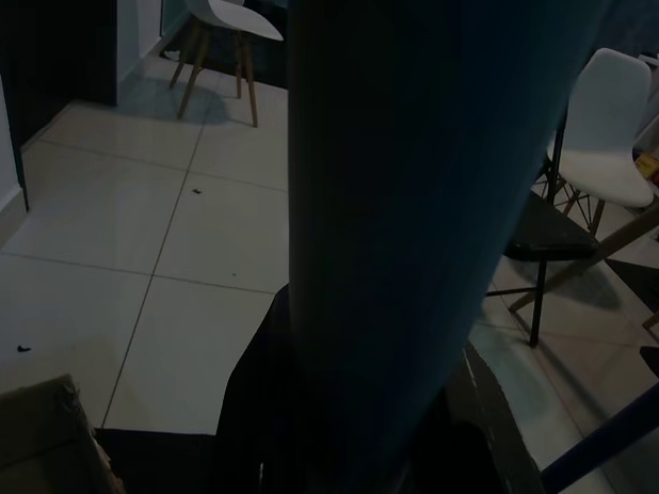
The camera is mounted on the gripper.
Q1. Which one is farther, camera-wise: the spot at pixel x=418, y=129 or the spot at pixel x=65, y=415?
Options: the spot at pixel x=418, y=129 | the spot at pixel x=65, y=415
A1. the spot at pixel x=65, y=415

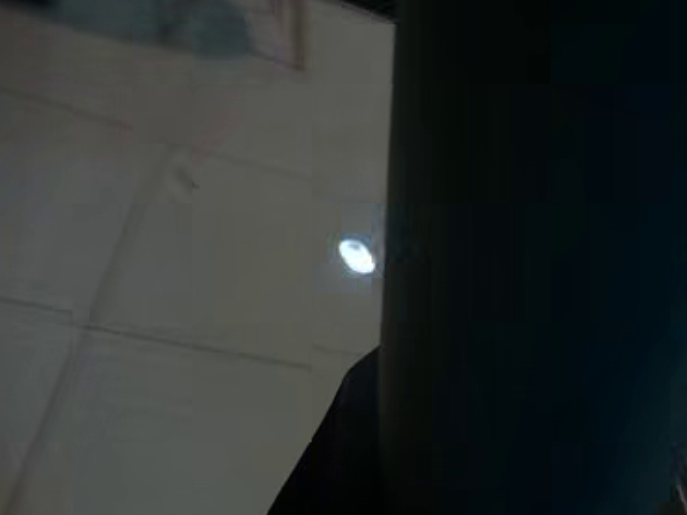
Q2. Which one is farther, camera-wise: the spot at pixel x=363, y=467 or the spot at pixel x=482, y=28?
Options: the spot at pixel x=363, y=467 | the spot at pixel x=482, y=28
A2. the spot at pixel x=363, y=467

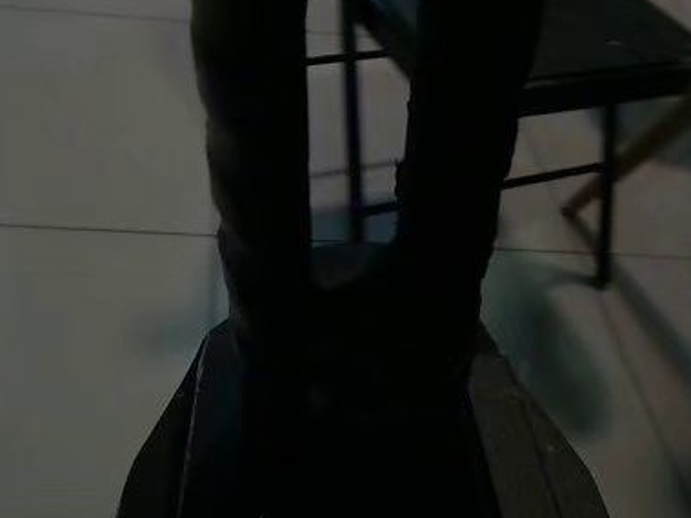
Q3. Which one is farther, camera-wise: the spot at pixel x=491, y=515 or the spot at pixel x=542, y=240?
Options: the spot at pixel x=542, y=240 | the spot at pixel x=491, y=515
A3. the spot at pixel x=542, y=240

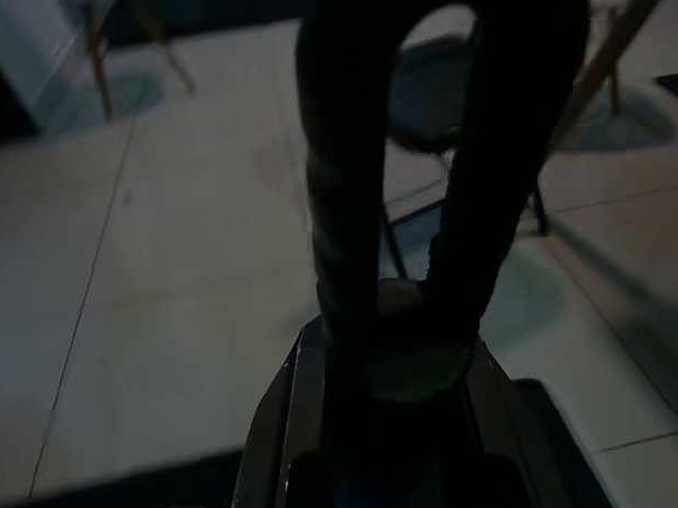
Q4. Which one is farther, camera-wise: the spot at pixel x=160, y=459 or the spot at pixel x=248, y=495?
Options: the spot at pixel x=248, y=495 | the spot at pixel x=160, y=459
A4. the spot at pixel x=160, y=459

